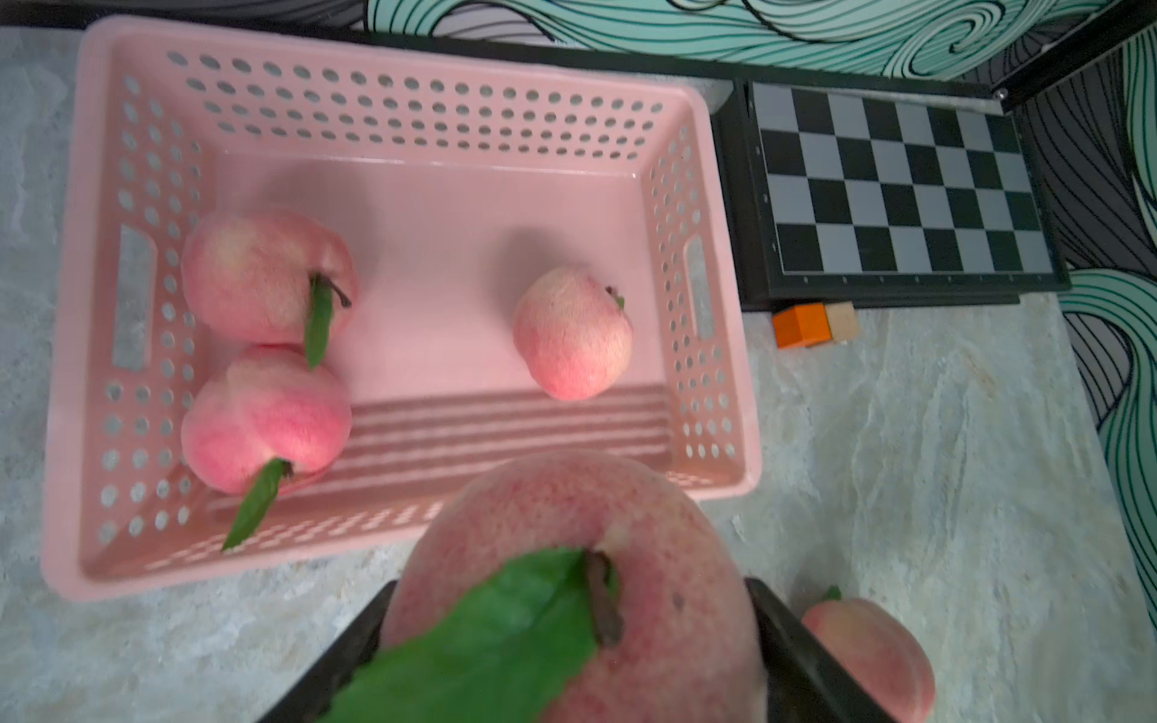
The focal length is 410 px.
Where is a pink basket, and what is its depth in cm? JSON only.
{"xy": [399, 60], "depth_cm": 23.5}
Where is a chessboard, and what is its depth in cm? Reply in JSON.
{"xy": [895, 187], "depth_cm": 36.5}
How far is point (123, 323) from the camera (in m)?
0.20
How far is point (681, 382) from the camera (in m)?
0.31
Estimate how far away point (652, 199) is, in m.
0.34
